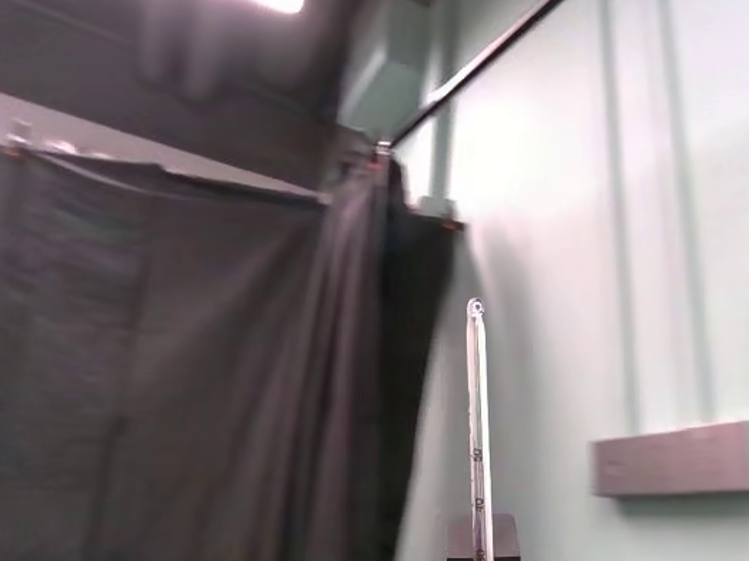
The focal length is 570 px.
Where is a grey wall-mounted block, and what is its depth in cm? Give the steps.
Location: (713, 458)
Opposite edges: (679, 430), (681, 494)
Apparent size = √((681 - 679)² + (494 - 430)²) = 64 px
True size ≈ 8.5 cm
Distance = focal length · true size / apparent size = 570 · 8.5 / 64 = 75.7 cm
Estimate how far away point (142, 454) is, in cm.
111.4
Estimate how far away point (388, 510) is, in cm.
123.1
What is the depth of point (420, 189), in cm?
178.2
